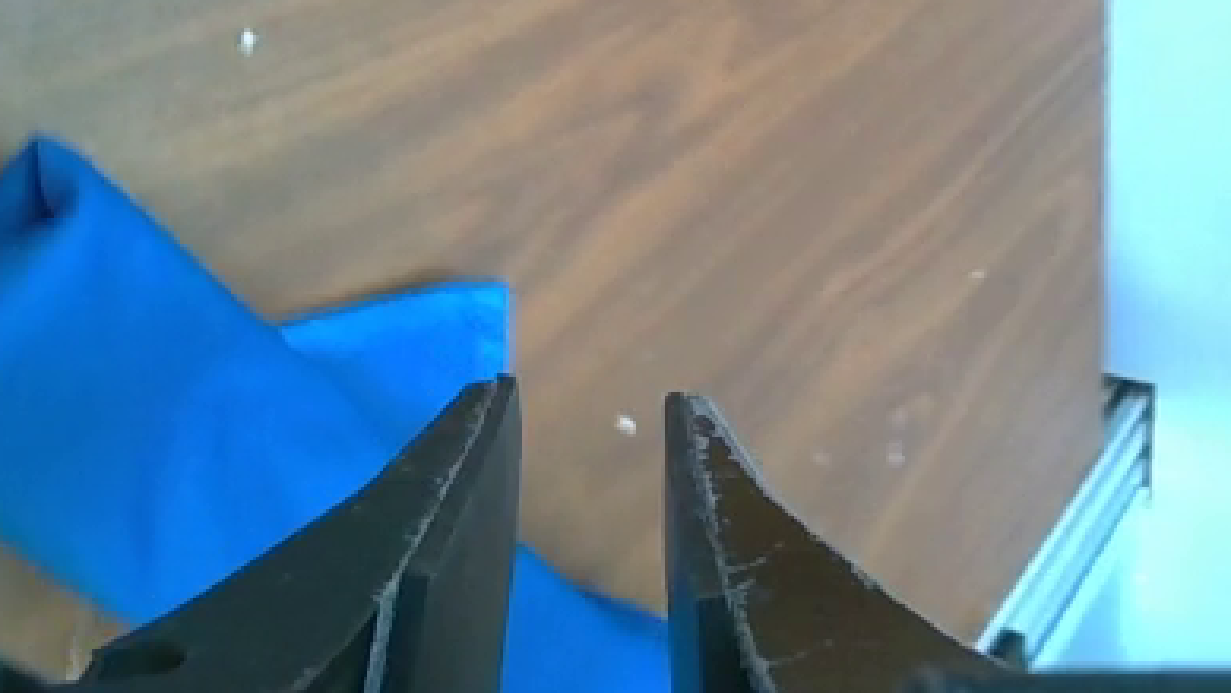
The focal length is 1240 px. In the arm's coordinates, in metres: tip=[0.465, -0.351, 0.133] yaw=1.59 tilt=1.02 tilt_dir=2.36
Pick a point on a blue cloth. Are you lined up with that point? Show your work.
Blue cloth: at (42, 359)
Going straight down, the gripper lands at: (182, 270)
Error right in the picture ≈ -0.026 m
Error up in the picture ≈ -0.007 m
Picture right, in the arm's axes = (cos(yaw), sin(yaw)) = (cos(1.59), sin(1.59)) = (-0.019, 1.000)
Picture up, in the arm's axes = (-sin(yaw), cos(yaw)) = (-1.000, -0.019)
Move = error right × picture right + error up × picture up = -0.026 × (-0.019, 1.000) + (-0.007) × (-1.000, -0.019) = (0.007, -0.026) m
Target = tip + move = (0.465, -0.351) + (0.007, -0.026) = (0.472, -0.377) m
Length of the move = √(0.007² + (-0.026)²) = 0.027 m
Lined up (within 0.02 m)? 0.027 ≥ 0.02, so no
